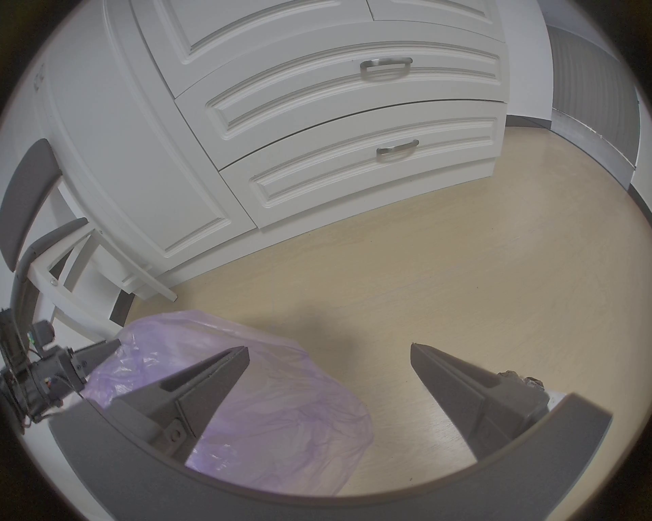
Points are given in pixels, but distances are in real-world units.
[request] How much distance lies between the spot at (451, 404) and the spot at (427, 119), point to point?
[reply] 490 mm
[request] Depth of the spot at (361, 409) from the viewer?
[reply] 224 mm
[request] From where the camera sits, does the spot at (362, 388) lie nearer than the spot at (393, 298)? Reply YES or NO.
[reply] YES
